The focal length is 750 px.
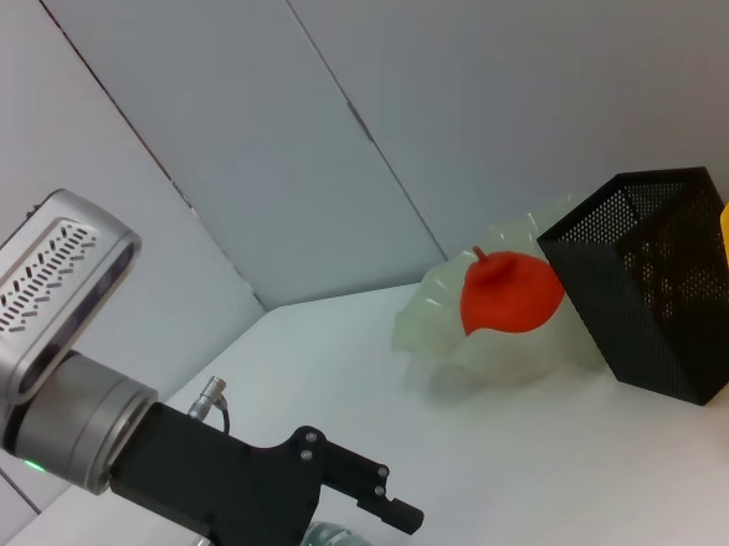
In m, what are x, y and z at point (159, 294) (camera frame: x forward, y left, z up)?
(1.035, 0.279, -0.030)

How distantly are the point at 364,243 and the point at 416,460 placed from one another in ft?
1.318

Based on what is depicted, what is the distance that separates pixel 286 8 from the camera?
732mm

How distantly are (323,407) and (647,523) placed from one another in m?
0.378

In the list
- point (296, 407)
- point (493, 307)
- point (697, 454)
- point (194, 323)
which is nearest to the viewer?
point (697, 454)

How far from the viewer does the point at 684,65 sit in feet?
1.726

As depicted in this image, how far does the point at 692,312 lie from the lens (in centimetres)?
39.8

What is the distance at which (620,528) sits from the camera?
1.204 feet

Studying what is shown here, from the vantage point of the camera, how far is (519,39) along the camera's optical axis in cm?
59.6

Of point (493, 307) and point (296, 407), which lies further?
point (296, 407)

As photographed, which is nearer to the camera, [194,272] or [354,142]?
[354,142]

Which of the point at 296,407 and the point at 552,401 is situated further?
the point at 296,407

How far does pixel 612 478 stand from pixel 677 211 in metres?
0.145

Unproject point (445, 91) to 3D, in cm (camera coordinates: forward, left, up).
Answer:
(67.3, -7.2, 16.3)

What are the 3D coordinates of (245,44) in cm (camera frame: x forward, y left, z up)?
(79.9, 12.5, 24.0)

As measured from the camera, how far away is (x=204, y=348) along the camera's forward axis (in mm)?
1066

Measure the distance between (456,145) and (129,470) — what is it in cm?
46.3

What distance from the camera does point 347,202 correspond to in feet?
2.823

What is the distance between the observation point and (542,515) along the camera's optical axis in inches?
15.96

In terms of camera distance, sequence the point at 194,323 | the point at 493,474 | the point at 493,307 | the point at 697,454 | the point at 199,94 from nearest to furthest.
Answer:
the point at 697,454 < the point at 493,474 < the point at 493,307 < the point at 199,94 < the point at 194,323

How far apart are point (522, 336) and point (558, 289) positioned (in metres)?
0.085

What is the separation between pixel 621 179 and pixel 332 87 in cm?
38.5

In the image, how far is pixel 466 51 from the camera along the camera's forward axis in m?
0.634
